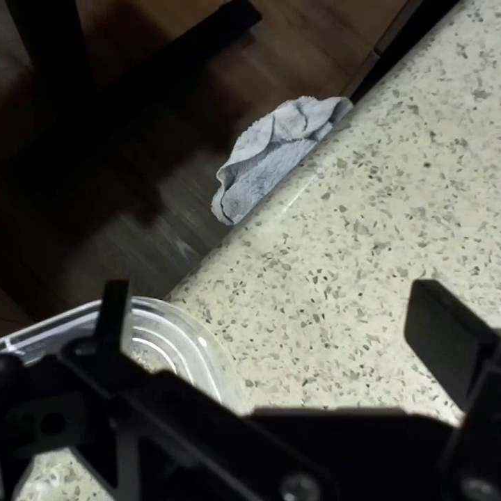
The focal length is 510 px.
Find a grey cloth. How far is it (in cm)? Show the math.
Position in the image: (281, 138)
Endpoints: (211, 205), (319, 100)
Size in the image = √((319 − 211)² + (205 − 100)²) = 151 px
Actual size ≈ 12.1 cm
Distance = focal length × actual size / size in the image = 510 × 12.1 / 151 = 40.9 cm
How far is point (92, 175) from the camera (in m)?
1.147
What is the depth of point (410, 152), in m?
0.288
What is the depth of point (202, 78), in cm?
120.7
